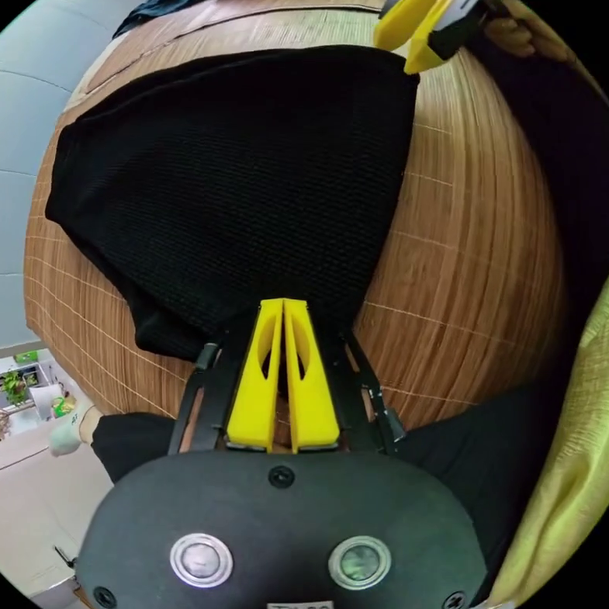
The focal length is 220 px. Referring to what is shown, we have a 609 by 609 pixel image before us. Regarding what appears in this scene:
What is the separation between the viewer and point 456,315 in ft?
0.603

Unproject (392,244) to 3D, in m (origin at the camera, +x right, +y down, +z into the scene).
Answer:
(0.080, -0.053, 0.186)

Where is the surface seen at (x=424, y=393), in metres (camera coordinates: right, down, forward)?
(0.127, 0.091, 0.199)

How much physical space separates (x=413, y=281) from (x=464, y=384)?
12.8cm

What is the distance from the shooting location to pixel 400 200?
0.179m

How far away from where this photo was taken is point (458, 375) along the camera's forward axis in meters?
0.192

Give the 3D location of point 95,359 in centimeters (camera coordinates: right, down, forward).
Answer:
(-40.2, 10.8, 29.4)

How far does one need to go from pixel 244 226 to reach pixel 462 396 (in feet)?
0.898

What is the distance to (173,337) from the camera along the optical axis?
18.5 cm

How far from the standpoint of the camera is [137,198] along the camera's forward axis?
156mm

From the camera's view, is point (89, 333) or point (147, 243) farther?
point (89, 333)

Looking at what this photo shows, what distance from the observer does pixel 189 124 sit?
0.457 feet

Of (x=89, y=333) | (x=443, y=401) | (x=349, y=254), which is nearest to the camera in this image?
(x=349, y=254)

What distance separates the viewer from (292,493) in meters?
0.042

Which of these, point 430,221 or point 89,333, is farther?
point 89,333

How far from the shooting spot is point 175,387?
25.0 centimetres

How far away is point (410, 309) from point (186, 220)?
211 mm

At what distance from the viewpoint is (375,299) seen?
7.68 inches

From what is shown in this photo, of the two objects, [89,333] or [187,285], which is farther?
[89,333]

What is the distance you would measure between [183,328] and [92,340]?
1.029ft

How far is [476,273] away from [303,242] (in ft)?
0.558

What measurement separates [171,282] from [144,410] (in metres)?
0.270

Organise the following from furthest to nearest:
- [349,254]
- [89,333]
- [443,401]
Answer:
[89,333]
[443,401]
[349,254]
